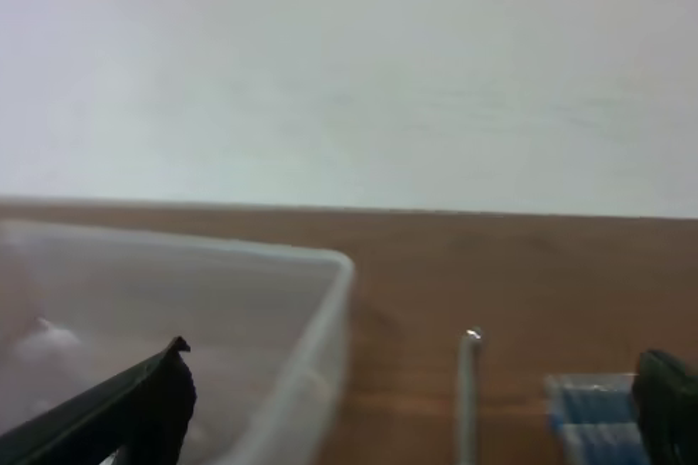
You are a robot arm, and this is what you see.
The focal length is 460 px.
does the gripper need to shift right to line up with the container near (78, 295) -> No.
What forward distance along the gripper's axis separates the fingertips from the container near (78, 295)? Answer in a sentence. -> The approach depth from the fingertips to the container near (78, 295) is about 0.257 meters.
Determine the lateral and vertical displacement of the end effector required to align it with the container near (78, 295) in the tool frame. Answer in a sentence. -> In the gripper's own frame, pointing the fingers straight at the container near (78, 295) calls for a shift of 0.285 meters left and 0.151 meters down.
